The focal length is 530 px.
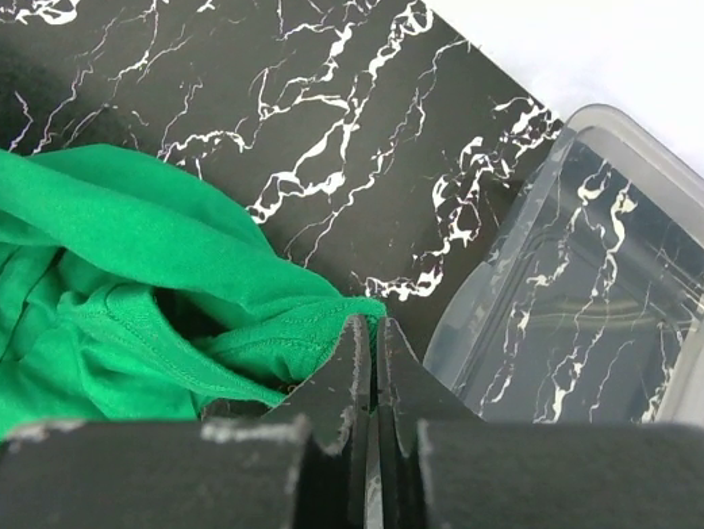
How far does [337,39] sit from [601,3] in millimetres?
198

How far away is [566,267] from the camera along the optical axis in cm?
45.3

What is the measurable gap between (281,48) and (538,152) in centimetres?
23.7

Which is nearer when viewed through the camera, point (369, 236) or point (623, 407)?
point (369, 236)

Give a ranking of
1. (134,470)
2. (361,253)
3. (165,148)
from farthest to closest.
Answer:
(361,253) > (165,148) > (134,470)

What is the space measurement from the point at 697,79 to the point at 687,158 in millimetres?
87

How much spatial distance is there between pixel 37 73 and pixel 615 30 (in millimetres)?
404

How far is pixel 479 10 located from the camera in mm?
428

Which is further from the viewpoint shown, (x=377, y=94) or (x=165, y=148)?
(x=377, y=94)

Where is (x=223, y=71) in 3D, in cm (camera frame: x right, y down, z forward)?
(-9.4, -14.2, 39.1)

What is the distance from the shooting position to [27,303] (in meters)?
0.278

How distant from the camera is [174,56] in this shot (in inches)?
15.06

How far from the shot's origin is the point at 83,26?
0.367 m

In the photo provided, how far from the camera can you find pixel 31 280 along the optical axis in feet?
0.904

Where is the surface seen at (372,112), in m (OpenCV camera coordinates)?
(0.017, -0.121, 0.421)

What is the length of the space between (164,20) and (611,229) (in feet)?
1.346

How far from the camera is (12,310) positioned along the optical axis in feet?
0.896

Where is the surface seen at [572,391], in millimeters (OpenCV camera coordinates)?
(187, 108, 438)

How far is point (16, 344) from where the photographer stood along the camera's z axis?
27.5 centimetres

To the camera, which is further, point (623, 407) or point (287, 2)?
point (623, 407)

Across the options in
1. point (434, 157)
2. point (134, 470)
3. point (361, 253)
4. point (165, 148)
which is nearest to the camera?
point (134, 470)

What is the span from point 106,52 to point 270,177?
0.139m

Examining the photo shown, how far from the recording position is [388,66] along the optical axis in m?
0.432
